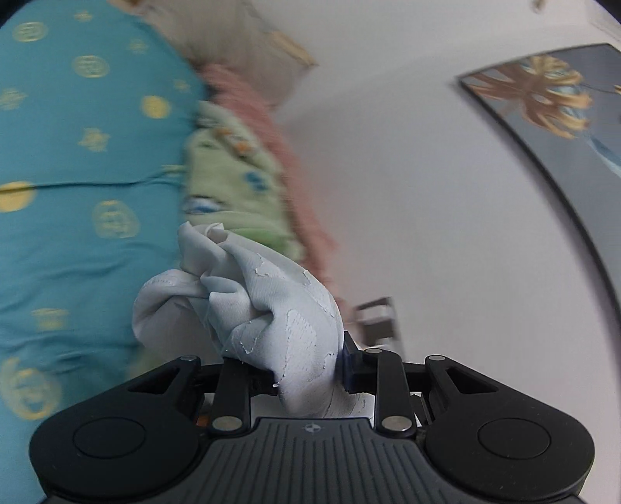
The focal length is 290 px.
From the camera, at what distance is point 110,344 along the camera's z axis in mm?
317

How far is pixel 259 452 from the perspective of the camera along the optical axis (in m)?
0.05

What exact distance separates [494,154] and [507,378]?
601 millimetres

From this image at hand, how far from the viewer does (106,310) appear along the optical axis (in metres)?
0.34

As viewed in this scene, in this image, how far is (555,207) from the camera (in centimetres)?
52.5

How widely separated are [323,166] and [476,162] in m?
0.53

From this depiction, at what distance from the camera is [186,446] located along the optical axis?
49 mm

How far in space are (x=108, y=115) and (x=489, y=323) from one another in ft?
2.95

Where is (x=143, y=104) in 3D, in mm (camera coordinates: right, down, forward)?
(-389, -383, 498)

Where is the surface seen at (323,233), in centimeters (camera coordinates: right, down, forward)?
(2.6, -9.5, 74.5)

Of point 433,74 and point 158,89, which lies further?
point 433,74

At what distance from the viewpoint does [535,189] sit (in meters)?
0.57

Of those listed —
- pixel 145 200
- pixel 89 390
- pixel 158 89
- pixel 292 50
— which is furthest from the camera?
pixel 292 50

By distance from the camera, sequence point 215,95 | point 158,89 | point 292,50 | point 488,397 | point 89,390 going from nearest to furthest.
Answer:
1. point 488,397
2. point 89,390
3. point 158,89
4. point 215,95
5. point 292,50

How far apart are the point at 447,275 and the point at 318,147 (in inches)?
27.81

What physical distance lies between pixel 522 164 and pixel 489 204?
7.06 inches

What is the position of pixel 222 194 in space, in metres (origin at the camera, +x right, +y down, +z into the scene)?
(-0.194, -0.163, 0.583)

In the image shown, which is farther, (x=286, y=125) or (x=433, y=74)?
(x=286, y=125)

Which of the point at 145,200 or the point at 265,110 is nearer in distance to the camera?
the point at 145,200

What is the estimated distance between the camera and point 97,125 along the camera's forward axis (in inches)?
14.58

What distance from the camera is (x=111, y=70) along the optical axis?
1.327 ft

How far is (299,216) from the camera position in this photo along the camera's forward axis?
0.66 meters

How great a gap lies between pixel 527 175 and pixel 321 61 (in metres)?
0.91
